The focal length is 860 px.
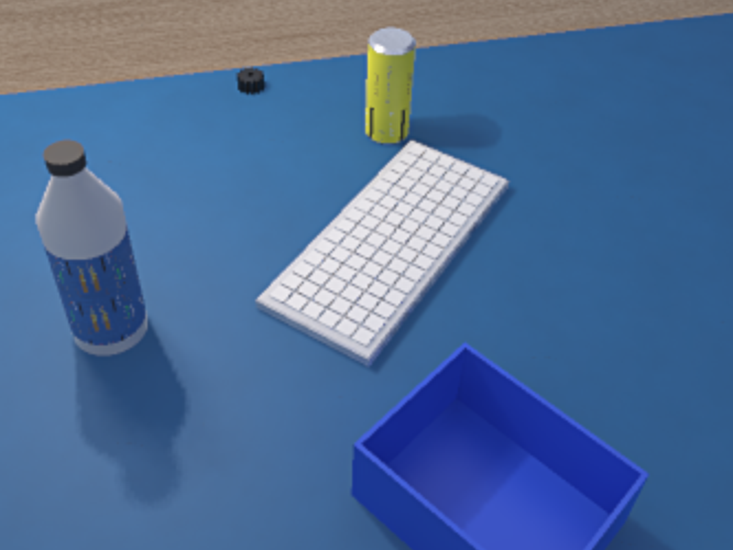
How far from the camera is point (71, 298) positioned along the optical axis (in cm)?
74.8

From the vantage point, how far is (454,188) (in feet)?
3.117

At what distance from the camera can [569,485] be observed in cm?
72.4

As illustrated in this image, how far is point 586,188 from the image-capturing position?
0.983 meters

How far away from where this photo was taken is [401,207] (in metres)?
0.925

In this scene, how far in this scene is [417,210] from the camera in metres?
0.924

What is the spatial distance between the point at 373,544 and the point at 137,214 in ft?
1.460

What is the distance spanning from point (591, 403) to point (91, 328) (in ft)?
1.487

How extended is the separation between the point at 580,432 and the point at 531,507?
8.1cm

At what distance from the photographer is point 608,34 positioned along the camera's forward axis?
121.4cm

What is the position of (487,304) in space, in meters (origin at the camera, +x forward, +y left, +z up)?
(0.858, -0.121, -0.029)

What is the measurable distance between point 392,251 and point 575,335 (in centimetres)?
20.0

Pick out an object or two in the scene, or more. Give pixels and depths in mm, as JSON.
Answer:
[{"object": "bin", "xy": [496, 489], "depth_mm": 720}, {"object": "keyboard", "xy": [384, 251], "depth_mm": 884}, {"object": "can", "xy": [388, 84], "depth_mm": 956}]

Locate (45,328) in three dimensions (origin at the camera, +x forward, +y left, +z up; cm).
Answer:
(82.2, 30.2, -4.9)

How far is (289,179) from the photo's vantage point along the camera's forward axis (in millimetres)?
977
